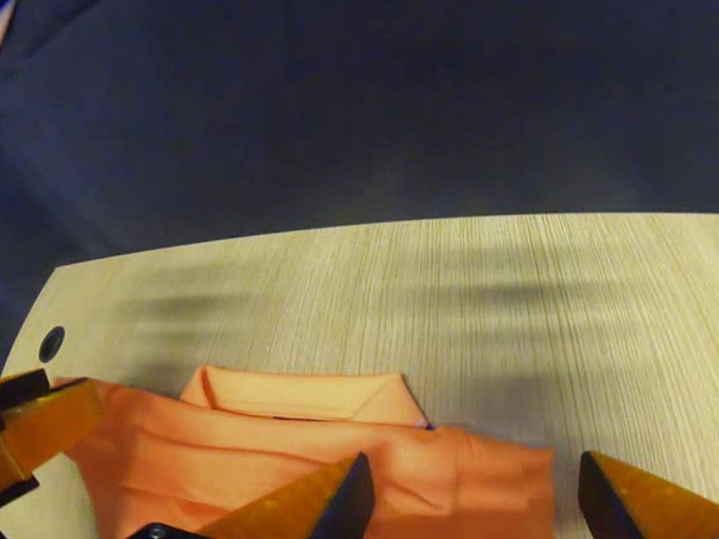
> Distance, the collar seen at (301,395) to the spot at (191,178)? [millimetres]
roughly 241mm
> Say how far the spot at (364,415) is from the spot at (494,61). [millimetres]
roughly 253mm
> Please determine how far apart the spot at (336,459) and the spot at (590,144) are. [millimetres]
roughly 291mm
> does the spot at (336,459) sit closer to the lens than the spot at (590,144) does
yes
> Not the pixel distance, the real one: how far is the spot at (473,5) from the spot at (259,81)? [millimetres]
roughly 149mm
> How much depth separates the spot at (259,81) from the spot at (191,178)? [millimetres]
roughly 95mm
> How much larger is the depth of the spot at (494,61) than that of the spot at (473,5)? [millimetres]
roughly 31mm
> What's the range from the camera to the collar seen at (301,395)? [millimetres]
roughly 245mm
